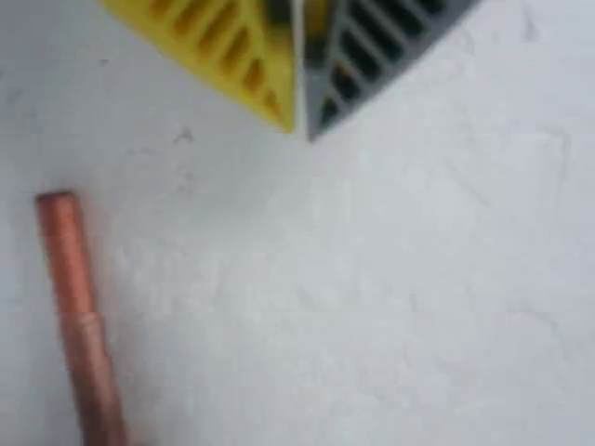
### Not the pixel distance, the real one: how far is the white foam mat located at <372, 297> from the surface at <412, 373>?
In the real scene, the white foam mat located at <372, 297> and the surface at <412, 373> are separated by 1.3in, point to point.

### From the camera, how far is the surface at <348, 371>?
In camera coordinates, the surface at <348, 371> has a depth of 6.5in.

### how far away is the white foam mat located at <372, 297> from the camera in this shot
In this image, the depth of the white foam mat located at <372, 297> is roughly 6.5in.

